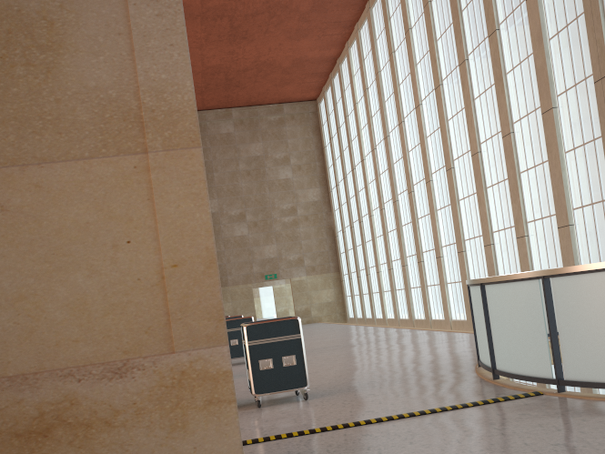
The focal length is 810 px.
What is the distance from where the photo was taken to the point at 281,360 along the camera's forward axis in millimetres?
14475

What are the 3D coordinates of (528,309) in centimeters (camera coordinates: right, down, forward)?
(334, 122, 1167)

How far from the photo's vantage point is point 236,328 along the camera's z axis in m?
26.7

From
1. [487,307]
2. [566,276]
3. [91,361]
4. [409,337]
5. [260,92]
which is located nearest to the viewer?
[91,361]

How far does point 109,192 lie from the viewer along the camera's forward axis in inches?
330

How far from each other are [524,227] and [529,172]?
185 centimetres

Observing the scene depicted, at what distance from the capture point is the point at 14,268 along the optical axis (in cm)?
819

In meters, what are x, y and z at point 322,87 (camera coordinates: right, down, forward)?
(1.53, -10.31, 60.83)

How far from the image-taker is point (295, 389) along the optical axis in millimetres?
14421

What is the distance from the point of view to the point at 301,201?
63.4 meters

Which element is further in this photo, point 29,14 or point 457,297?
point 457,297

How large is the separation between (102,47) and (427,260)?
31748 mm

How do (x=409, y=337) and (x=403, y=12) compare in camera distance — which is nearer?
(x=409, y=337)

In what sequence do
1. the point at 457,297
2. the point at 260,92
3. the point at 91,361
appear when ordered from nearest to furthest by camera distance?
the point at 91,361 → the point at 457,297 → the point at 260,92

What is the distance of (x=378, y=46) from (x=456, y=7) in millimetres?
13172

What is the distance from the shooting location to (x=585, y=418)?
353 inches

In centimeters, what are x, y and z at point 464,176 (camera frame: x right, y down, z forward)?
(654, -202, 3235)

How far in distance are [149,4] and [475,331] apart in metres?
9.69

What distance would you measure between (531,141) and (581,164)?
329cm

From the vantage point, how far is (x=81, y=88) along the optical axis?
27.8ft

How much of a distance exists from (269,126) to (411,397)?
171 ft

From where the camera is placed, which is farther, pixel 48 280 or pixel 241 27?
pixel 241 27

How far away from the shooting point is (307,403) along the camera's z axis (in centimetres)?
1403
